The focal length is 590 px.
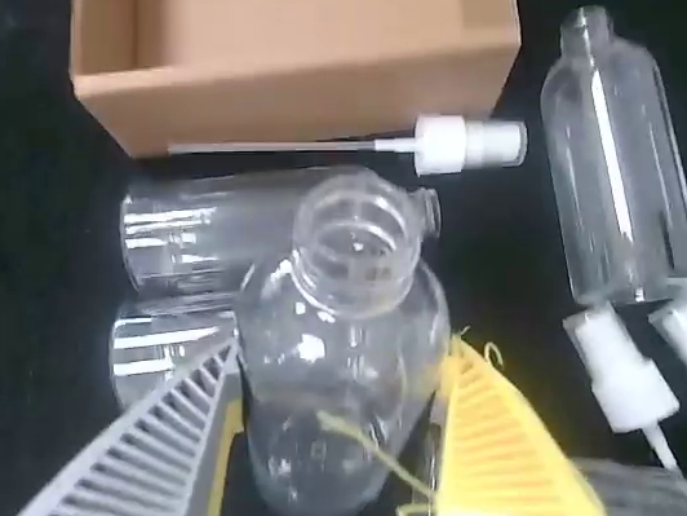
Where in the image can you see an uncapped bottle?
(350, 239)

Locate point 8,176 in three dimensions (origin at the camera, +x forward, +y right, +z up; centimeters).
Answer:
(25.9, -15.0, 3.6)

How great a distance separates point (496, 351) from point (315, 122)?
110 mm

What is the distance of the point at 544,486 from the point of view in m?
0.087

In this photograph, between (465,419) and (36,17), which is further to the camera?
(36,17)

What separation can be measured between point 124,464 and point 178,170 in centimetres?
18.3

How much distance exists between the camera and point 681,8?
10.44 inches

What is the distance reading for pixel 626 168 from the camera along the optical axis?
0.661 ft

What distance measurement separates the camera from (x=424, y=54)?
0.620 ft

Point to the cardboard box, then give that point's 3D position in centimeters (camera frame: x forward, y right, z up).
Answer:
(300, 92), at (20.4, -1.5, 5.7)

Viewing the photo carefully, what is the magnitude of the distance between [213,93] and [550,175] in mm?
139

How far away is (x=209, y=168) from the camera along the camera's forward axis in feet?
0.831

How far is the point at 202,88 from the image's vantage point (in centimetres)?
19.8

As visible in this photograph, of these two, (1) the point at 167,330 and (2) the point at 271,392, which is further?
(1) the point at 167,330

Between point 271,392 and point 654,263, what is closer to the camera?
point 271,392

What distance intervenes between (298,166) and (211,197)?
0.050 meters

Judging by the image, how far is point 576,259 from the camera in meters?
0.213

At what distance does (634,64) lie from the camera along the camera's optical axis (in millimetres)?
206

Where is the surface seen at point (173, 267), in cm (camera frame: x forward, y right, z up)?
(20.1, -5.9, -0.3)
